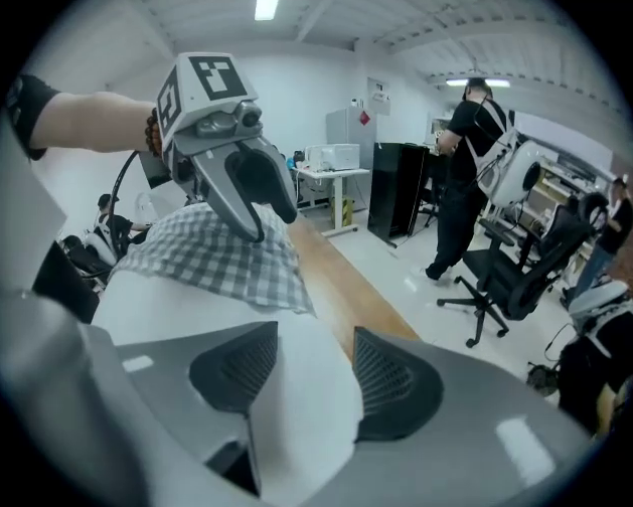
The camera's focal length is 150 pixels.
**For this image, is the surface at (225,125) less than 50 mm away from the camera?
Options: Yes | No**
No

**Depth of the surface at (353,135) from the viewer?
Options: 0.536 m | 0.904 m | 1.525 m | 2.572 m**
1.525 m

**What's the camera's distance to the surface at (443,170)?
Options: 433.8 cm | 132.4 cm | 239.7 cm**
132.4 cm

